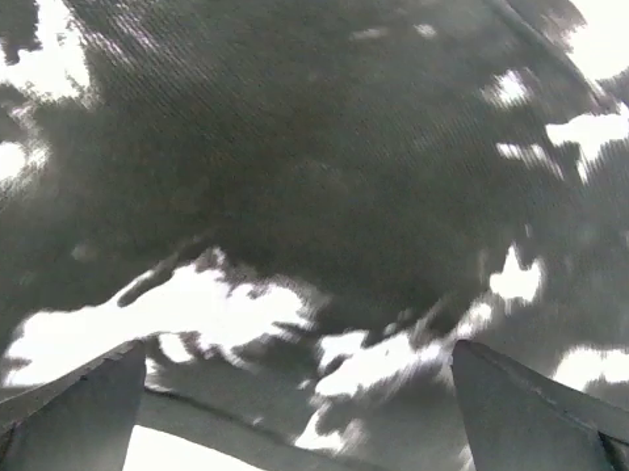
Check whether the trousers located at [269, 152] sits less than 3 cm away from the jaw tips. Reply YES or NO. NO
